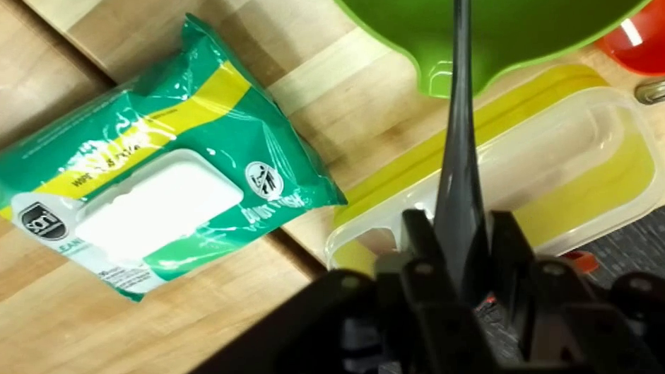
Question: Does the green wipes pack at <156, 174> appear closer to the camera than the silver fork at <460, 90> in this picture?
Answer: No

Question: How much is the distance from the spot at pixel <344, 153> to the spot at pixel <528, 69>? (in centimeters) Tell me briefly.
Answer: About 14.7 cm.

Question: Could you estimate how far the spot at pixel <72, 281> is from the camera? (in centimeters) Tell me briefly.
Answer: Maybe 50.0 cm.

